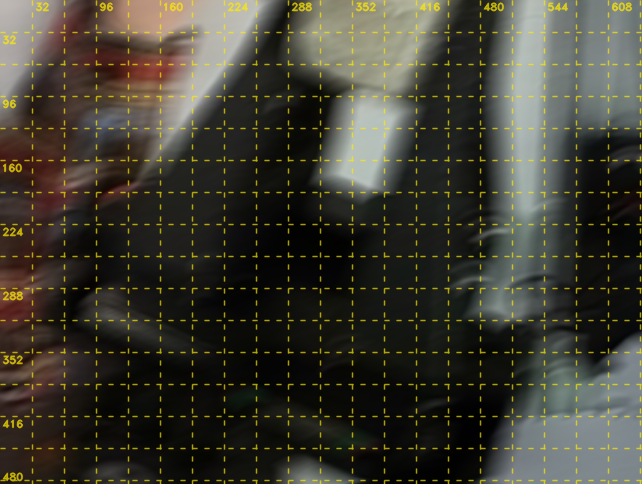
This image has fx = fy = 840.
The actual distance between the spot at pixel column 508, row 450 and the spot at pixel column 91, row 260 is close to 59.9 centimeters.
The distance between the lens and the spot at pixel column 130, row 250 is 15.7 centimeters.
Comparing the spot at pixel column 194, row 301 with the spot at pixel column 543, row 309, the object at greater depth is the spot at pixel column 543, row 309.
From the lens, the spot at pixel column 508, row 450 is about 71.2 centimeters away.
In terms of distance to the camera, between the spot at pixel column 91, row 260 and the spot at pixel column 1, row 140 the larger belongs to the spot at pixel column 1, row 140.
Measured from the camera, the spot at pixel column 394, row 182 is 14.4 centimeters away.
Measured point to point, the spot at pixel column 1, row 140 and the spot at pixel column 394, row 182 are 52.3 centimeters apart.
